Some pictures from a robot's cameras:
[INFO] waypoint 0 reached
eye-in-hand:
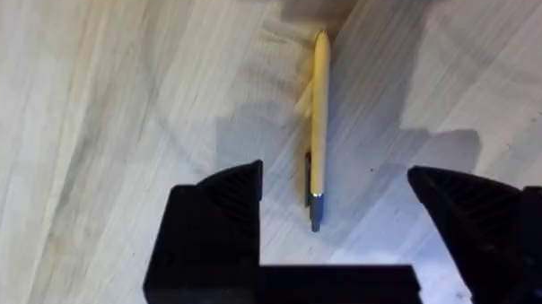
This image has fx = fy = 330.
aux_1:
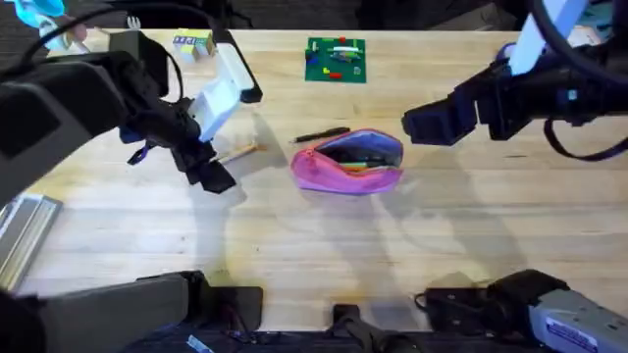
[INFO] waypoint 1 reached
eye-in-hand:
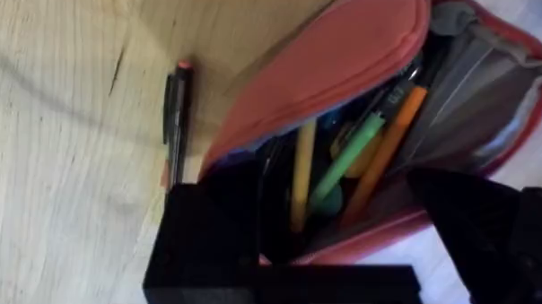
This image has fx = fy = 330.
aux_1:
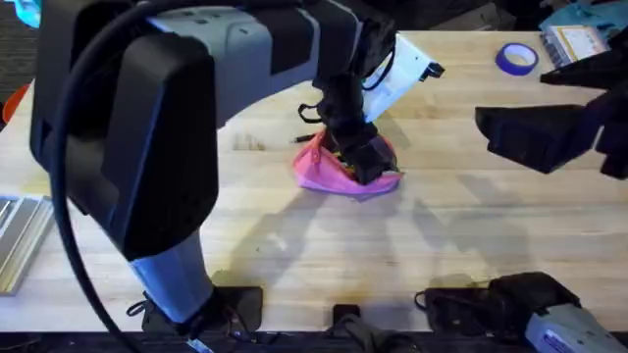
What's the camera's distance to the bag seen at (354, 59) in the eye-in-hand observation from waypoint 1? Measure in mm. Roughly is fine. Close to 166 mm.
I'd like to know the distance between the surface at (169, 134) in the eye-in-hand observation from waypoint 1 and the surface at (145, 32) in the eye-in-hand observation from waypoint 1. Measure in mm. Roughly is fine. It's about 63 mm.
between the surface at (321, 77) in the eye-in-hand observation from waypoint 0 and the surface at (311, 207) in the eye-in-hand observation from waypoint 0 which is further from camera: the surface at (311, 207) in the eye-in-hand observation from waypoint 0
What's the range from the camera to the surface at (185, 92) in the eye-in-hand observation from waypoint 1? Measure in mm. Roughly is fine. Its depth is about 199 mm.
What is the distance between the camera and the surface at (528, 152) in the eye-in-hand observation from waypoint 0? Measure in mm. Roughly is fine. Roughly 227 mm.
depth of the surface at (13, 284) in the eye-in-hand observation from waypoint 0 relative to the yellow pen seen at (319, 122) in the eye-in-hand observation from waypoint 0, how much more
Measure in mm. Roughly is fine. That's about 103 mm.
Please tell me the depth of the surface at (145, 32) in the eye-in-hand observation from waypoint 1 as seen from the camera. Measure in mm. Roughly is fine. Estimated at 186 mm.
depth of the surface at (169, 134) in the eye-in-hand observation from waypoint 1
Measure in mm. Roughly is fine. It's 213 mm away.
